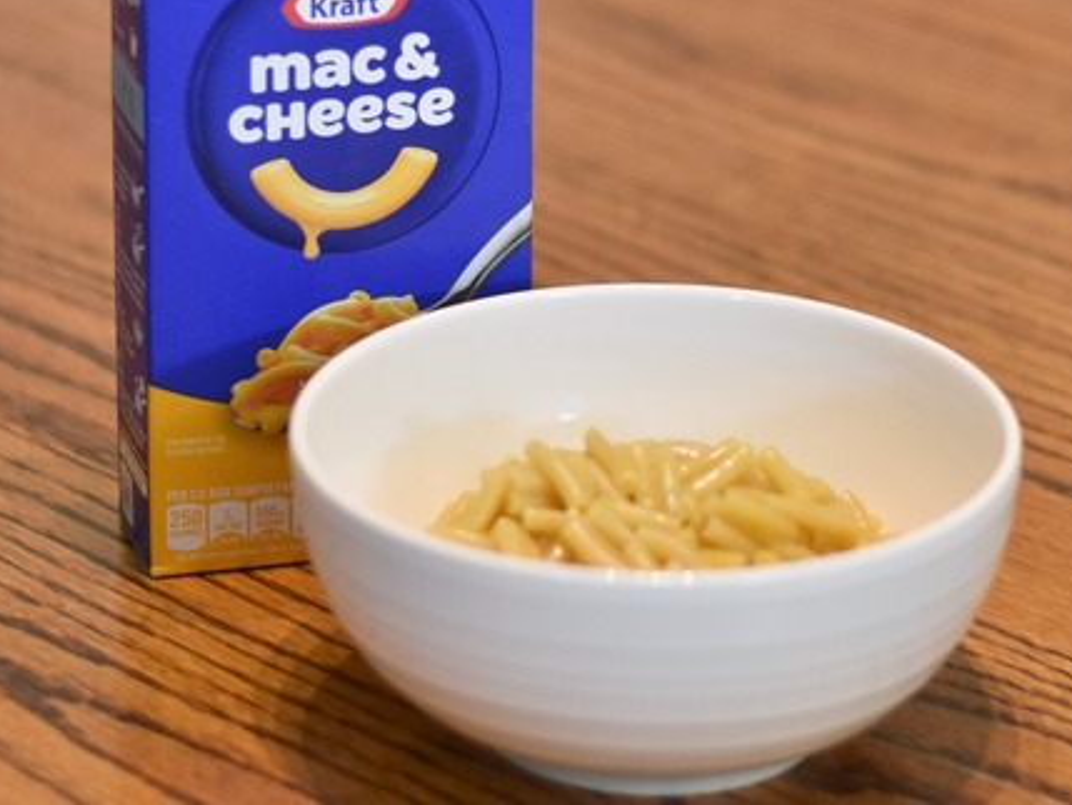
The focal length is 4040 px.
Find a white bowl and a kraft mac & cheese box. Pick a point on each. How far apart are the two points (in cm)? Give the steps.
White bowl: pixel (655, 631), depth ~ 80.5 cm
Kraft mac & cheese box: pixel (303, 96), depth ~ 91.5 cm
Offset across the image ~ 13.5 cm
Depth offset = 91.5 - 80.5 = 11.0 cm
Distance = sqrt(offset across the image**2 + depth offset**2) = sqrt(13.5**2 + 11.0**2) = 17.4 cm
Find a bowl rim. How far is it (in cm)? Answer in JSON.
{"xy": [668, 578], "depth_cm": 80.5}
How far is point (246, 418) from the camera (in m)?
0.934
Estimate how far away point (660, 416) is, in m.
0.938
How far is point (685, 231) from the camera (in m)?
1.149
